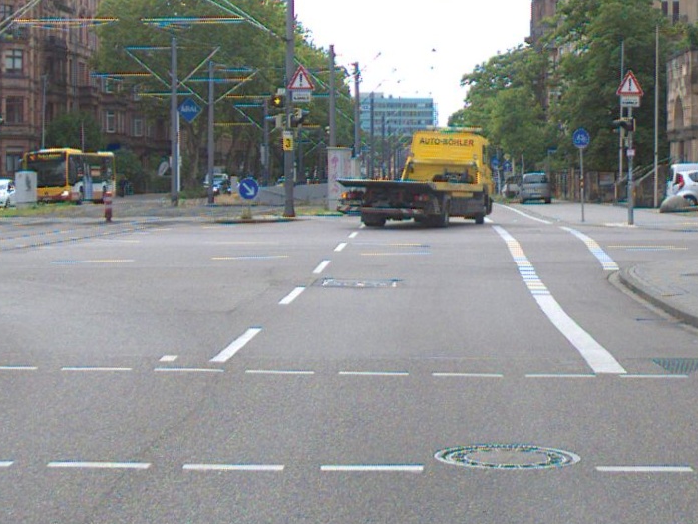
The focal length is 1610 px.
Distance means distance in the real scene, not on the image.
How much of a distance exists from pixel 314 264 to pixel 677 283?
704cm

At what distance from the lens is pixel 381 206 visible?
4177 cm

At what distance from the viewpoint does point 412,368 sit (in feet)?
40.7

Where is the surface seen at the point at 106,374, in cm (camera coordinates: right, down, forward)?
(-175, 77, 1191)

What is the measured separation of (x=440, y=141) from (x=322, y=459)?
40.6m

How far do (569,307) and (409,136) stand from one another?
1162 inches

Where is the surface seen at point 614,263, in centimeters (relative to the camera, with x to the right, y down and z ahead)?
(449, 4, 2701)

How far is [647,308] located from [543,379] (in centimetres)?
769

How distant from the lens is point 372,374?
12021 mm

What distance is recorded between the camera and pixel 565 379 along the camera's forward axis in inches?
468

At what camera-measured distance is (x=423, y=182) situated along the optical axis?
4148 cm

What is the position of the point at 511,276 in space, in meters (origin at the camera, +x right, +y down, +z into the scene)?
(2.42, 0.22, 23.95)

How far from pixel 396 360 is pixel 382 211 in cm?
2844

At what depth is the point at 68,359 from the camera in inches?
510

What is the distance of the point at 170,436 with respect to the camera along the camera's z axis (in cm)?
912

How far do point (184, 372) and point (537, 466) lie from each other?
169 inches

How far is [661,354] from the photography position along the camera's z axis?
1352 cm

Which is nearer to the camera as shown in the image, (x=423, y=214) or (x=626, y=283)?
(x=626, y=283)

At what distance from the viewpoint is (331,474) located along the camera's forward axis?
26.3 ft
